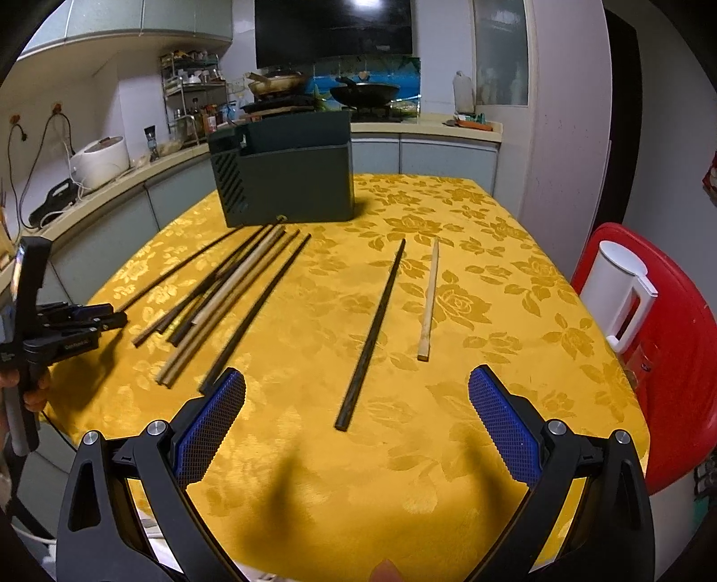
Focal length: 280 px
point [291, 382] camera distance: 183 millimeters
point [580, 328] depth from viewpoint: 202 millimeters
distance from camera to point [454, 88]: 1076 millimeters
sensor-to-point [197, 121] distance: 1038 millimeters
